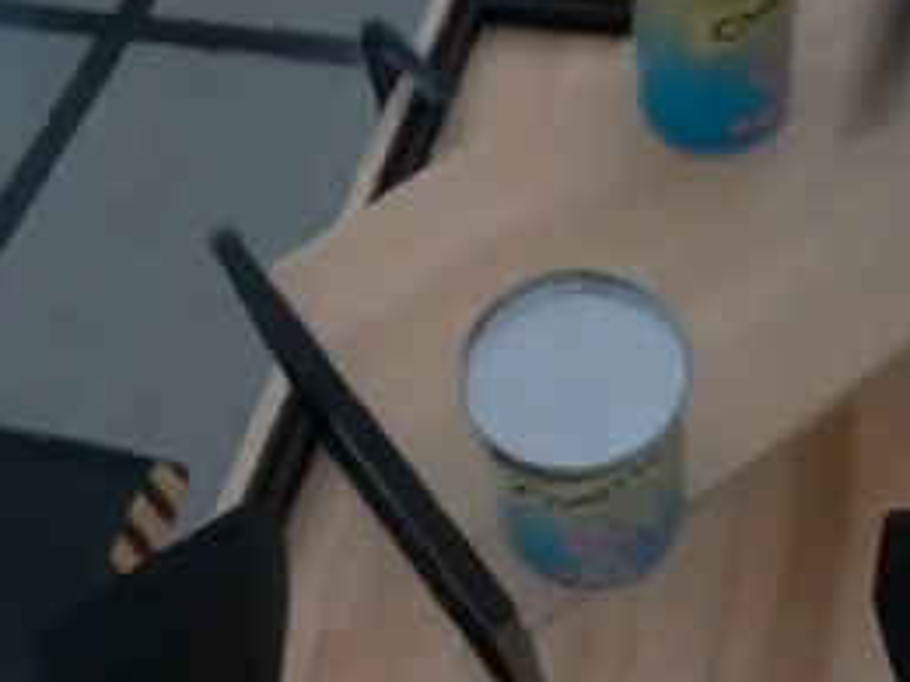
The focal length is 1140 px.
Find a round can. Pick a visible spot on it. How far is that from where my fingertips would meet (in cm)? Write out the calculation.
Where the fingertips would meet: at (610, 574), depth ≈ 11.0 cm
Round can: at (579, 358), depth ≈ 33.1 cm
Ahead = object depth - fingertip depth = 33.1 - 11.0 = 22.1 cm
Right of the fingertips ≈ 1.2 cm
Down from the fingertips ≈ -2.4 cm
Straight-line distance = √(ahead² + right² + down²) = √(22.1² + 1.2² + (-2.4)²) = 22.3 cm
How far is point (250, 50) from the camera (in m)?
1.939
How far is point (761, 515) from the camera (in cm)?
55.3
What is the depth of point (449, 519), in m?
0.377
